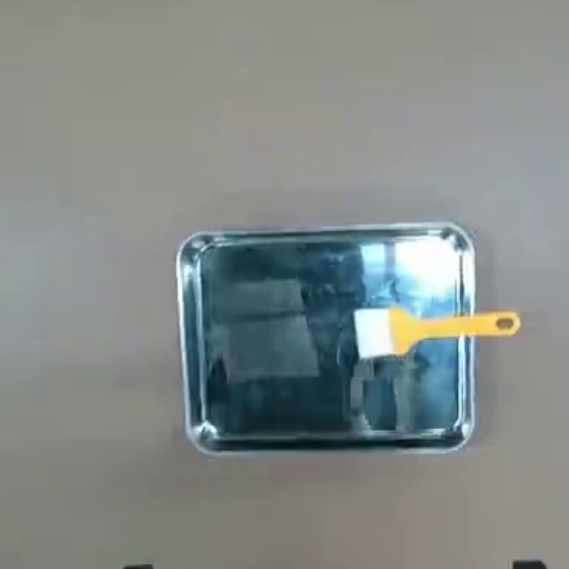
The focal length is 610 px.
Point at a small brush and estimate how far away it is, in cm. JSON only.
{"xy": [387, 329], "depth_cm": 55.4}
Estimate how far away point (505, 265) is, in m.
0.55
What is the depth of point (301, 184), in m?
0.55
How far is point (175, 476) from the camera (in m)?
0.58
